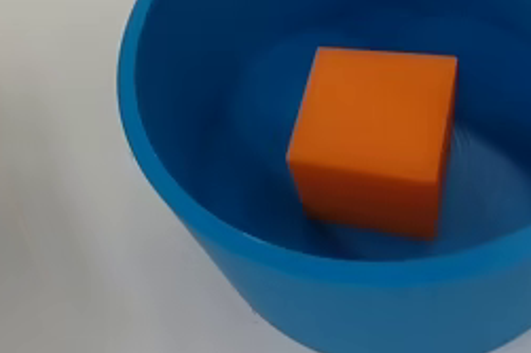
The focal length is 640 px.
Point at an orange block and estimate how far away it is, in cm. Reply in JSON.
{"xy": [377, 140], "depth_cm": 23.0}
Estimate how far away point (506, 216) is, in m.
0.26
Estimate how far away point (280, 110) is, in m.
0.30
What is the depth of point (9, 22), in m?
0.41
